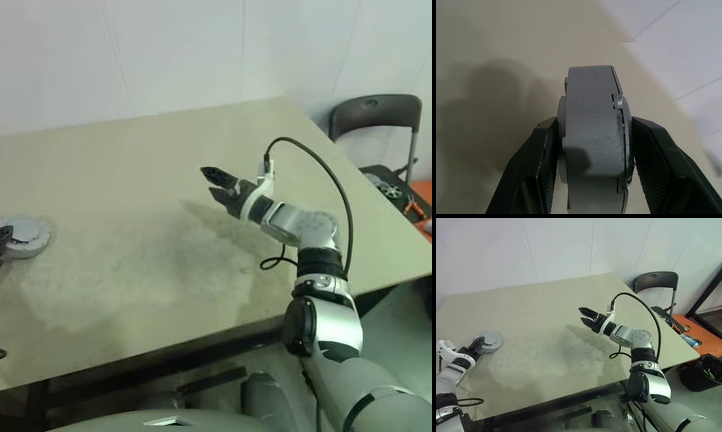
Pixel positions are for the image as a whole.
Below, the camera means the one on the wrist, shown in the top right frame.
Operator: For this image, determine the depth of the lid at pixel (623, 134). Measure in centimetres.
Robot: The range from the camera to the lid at pixel (623, 134) is 7.8 cm.
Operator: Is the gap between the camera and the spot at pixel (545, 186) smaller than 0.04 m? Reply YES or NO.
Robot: NO
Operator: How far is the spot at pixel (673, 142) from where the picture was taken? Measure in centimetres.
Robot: From the lens, the spot at pixel (673, 142) is about 6.9 cm away.
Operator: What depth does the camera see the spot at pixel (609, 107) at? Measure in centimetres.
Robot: The spot at pixel (609, 107) lies at roughly 8.6 cm from the camera.
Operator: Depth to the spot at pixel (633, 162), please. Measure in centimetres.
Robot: The distance between the lens and the spot at pixel (633, 162) is 7.8 cm.
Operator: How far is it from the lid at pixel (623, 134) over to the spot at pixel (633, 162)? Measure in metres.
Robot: Going straight from the lid at pixel (623, 134) to the spot at pixel (633, 162) covers 0.013 m.
